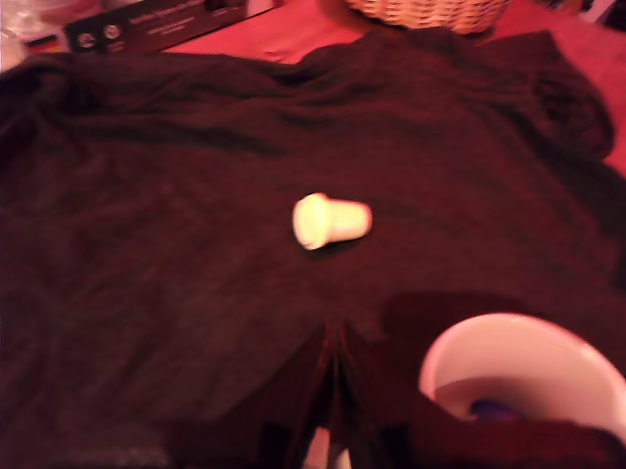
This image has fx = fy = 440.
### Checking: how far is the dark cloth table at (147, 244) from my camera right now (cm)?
Approximately 29 cm.

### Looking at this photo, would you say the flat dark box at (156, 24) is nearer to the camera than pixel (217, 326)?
No.

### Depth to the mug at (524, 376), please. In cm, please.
Approximately 20 cm.

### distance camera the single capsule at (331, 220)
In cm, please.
Approximately 28 cm.

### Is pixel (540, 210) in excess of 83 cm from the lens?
No.

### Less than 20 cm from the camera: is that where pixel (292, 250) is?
No.

